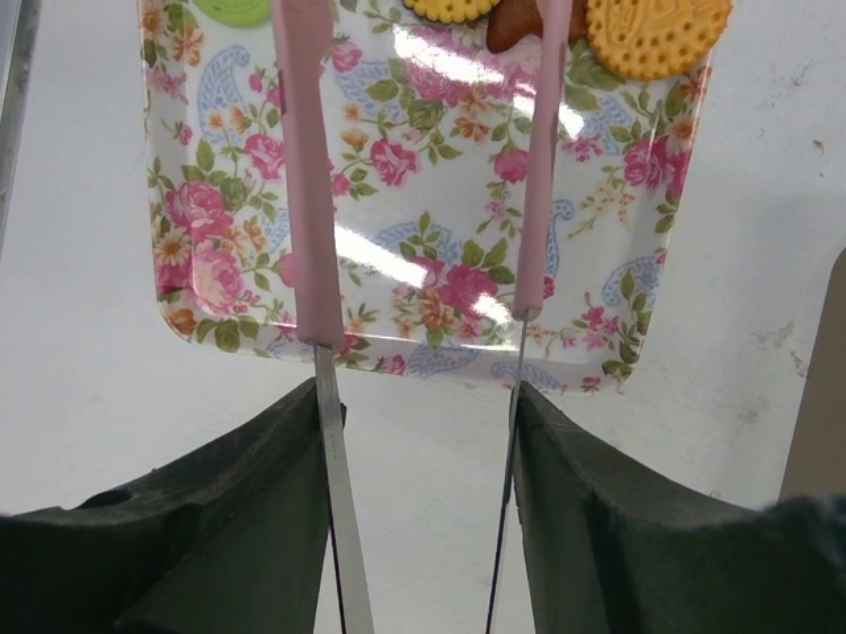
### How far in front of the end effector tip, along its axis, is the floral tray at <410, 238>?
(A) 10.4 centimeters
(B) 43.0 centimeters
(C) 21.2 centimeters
A

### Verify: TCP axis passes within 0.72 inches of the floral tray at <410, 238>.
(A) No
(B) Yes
A

